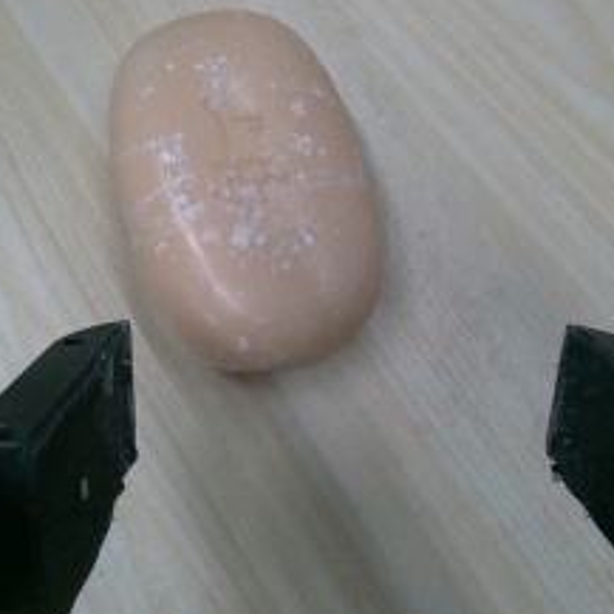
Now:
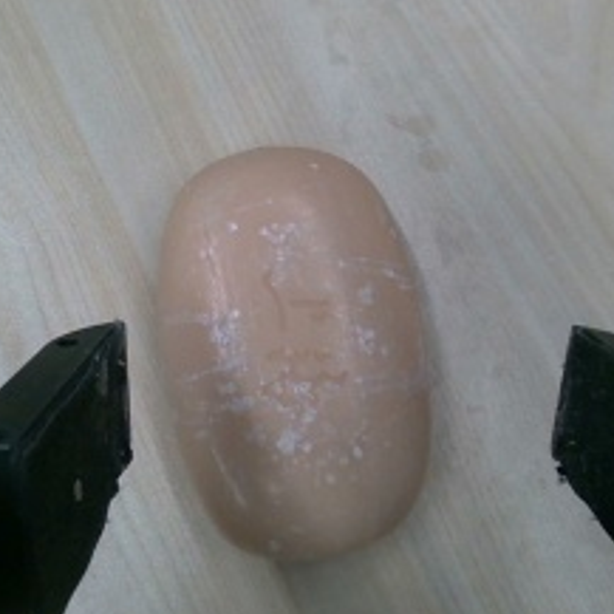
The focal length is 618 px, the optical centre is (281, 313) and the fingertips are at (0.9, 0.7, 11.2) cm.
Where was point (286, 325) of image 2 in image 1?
[227, 139]
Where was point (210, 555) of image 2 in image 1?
[193, 401]
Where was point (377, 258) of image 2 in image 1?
[305, 80]
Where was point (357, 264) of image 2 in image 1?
[287, 83]
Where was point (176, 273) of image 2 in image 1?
[123, 115]
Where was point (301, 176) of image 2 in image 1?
[228, 23]
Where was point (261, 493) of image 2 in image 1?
[223, 289]
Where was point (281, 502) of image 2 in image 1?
[242, 294]
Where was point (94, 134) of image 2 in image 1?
[42, 42]
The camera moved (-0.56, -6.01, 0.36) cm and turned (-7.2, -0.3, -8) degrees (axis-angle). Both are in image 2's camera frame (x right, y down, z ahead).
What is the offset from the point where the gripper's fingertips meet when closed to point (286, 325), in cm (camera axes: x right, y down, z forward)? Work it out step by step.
In image 1: (227, 139)
Lens distortion: small
Without the rotation = (227, 139) rotated by (7.2, 0.3, 8) degrees = (259, 46)
Disparity in y = 46 − 325 = -279 px
Pixels from centre = 46 − 313 = -267 px
Depth = (focal length × move down − pixels from centre × move ahead) / disparity = (618 × (-6.01) − (-267) × 0.36) / (-279) = (-3714.18 − (-96.12)) / (-279) = -3618.06 / (-279) = 13.0 cm
Right of the camera = (x − centre x) × depth / focal length = (286 − 281) × 13.0 / 618 = 0.1 cm
Down from the camera = (y − centre y) × depth / focal length = (325 − 313) × 13.0 / 618 = 0.3 cm
Offset = (right, down, depth) − fingertips = (0.1, 0.3, 13.0) − (0.9, 0.7, 11.2) = (-0.8, -0.4, 1.8) cm
If I closed now, would that point be between the fingertips? no
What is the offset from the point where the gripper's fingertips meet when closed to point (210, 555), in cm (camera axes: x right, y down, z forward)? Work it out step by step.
In image 1: (193, 401)
Lens distortion: small
Without the rotation = (193, 401) rotated by (7.2, 0.3, 8) degrees = (191, 310)
Disparity in y = 310 − 555 = -245 px
Pixels from centre = 310 − 313 = -3 px
Depth = (focal length × move down − pixels from centre × move ahead) / disparity = (618 × (-6.01) − (-3) × 0.36) / (-245) = (-3714.18 − (-1.08)) / (-245) = -3713.1 / (-245) = 15.2 cm
Right of the camera = (x − centre x) × depth / focal length = (210 − 281) × 15.2 / 618 = -1.7 cm
Down from the camera = (y − centre y) × depth / focal length = (555 − 313) × 15.2 / 618 = 6.0 cm
Offset = (right, down, depth) − fingertips = (-1.7, 6.0, 15.2) − (0.9, 0.7, 11.2) = (-2.6, 5.3, 4.0) cm
If I closed now, would that point be between the fingertips? no
